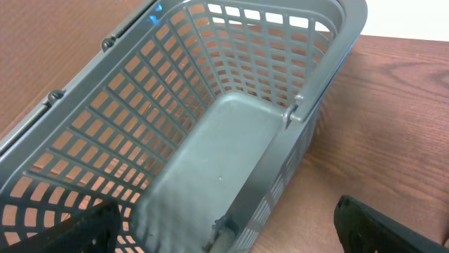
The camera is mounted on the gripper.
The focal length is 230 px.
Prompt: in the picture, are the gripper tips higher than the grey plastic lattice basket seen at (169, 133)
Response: No.

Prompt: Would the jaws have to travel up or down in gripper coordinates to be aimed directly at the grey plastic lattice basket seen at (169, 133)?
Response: Down.

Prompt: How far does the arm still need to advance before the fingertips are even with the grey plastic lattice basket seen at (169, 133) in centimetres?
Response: Approx. 32.3 centimeters.

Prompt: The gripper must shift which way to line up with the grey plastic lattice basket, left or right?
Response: Left.

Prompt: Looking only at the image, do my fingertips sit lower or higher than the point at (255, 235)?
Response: Higher.

